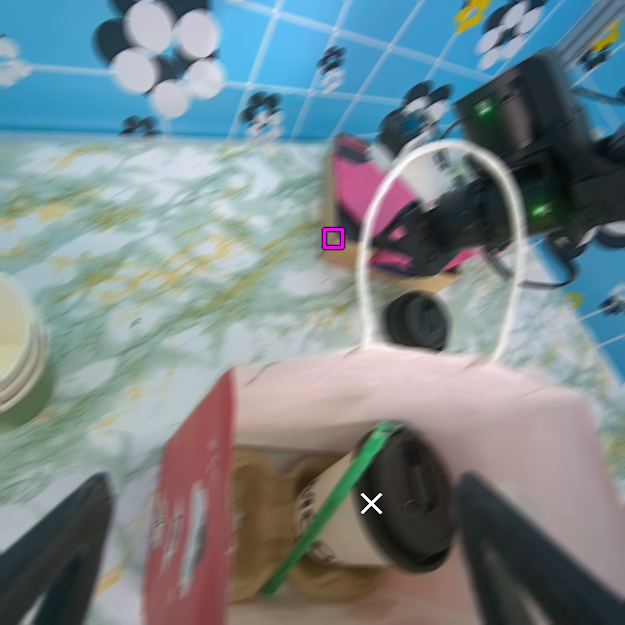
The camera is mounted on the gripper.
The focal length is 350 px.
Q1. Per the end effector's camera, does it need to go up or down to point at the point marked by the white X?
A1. It has to go down to point at the point marked by the white X.

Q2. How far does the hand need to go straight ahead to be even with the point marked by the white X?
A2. Approximately 8.8 cm.

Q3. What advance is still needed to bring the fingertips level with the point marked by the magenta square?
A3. 39.2 cm.

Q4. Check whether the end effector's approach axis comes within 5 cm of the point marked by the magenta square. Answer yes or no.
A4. No.

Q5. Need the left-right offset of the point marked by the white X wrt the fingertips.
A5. Approximately 6.2 cm to the right.

